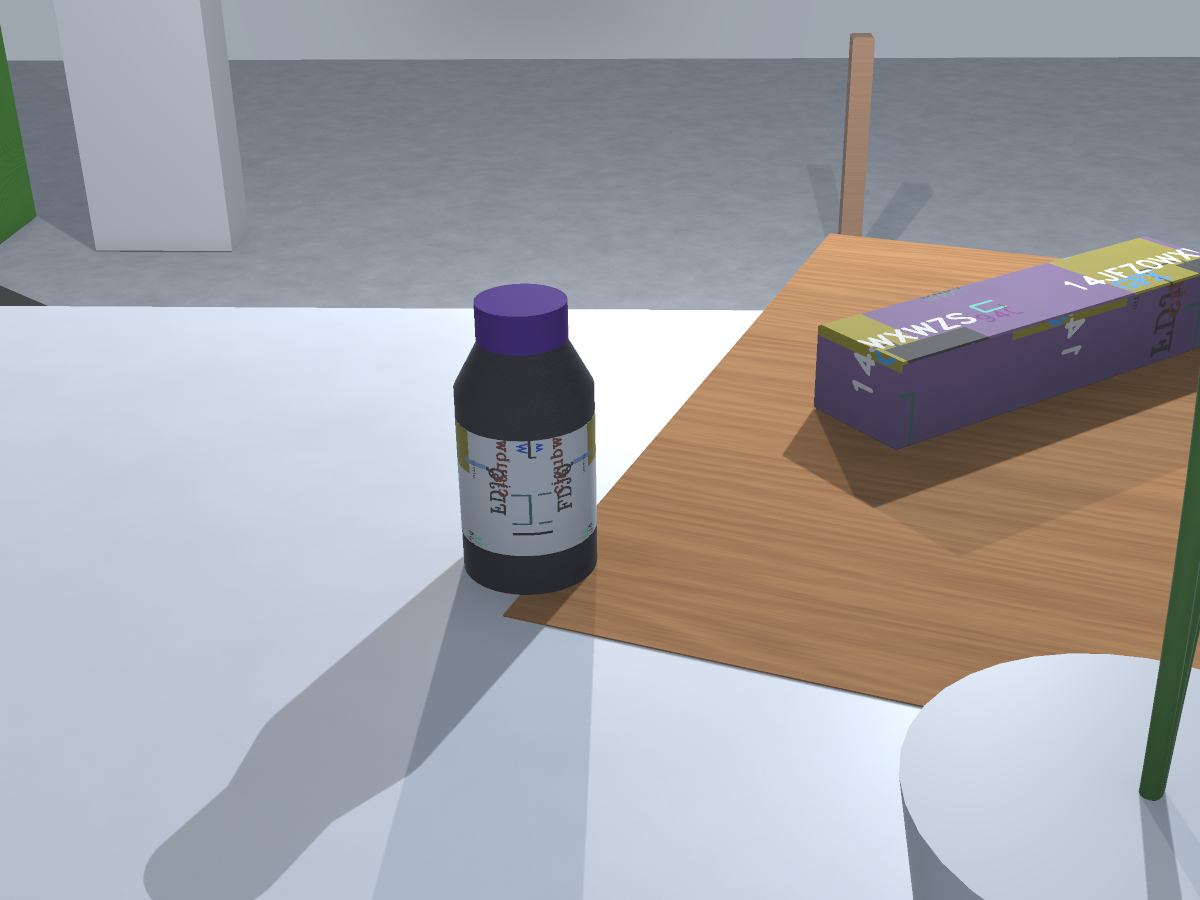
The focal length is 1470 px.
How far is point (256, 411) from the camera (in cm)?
62.6
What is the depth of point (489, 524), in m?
0.48
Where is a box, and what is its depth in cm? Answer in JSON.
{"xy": [1007, 341], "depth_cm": 59.5}
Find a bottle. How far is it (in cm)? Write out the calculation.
Position in the image: (526, 445)
Edge pixels: (521, 284), (528, 594)
Size in pixels = √((528 − 521)² + (594 − 284)²) = 310 px
Physical size ≈ 10.2 cm
Depth = focal length × physical size ÷ size in pixels = 1470 × 10.2 ÷ 310 = 48.4 cm
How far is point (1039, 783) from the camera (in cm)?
27.4
